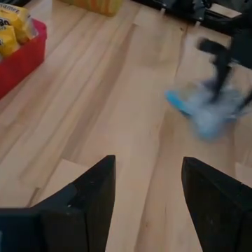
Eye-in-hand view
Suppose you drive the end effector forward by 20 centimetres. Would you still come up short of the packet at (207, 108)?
Yes
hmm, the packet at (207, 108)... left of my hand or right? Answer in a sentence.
The packet at (207, 108) lies to the gripper's right.
